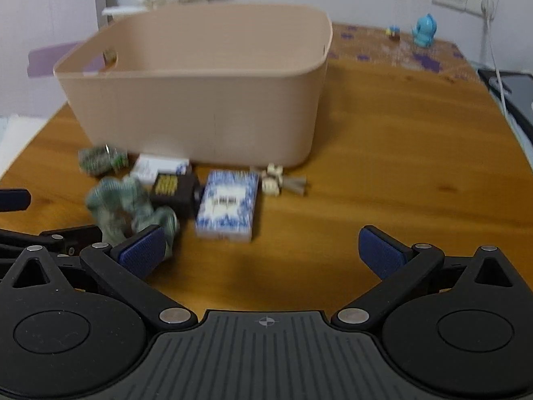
> Starting at the blue figurine in the picture, which horizontal direction leads toward the green scrunchie, right or left?
[a] right
[b] left
[b]
> Would recording the width of the beige plastic bin at 203,100 in place of the width of the blue patterned card box at 227,207 underestimate or overestimate the true width of the blue patterned card box at 227,207?
[a] underestimate
[b] overestimate
[b]
> To grab the black box at 172,192, should the gripper move toward the left or right side of the image?
[a] left
[b] right
[a]
> Would making a life-size cutout of the beige plastic bin at 203,100 as large as the blue patterned card box at 227,207 really is require scaling it up?
[a] no
[b] yes
[a]
> If the green scrunchie is to end up where the blue figurine is now, must it go right or left in the camera view?
[a] left
[b] right
[b]
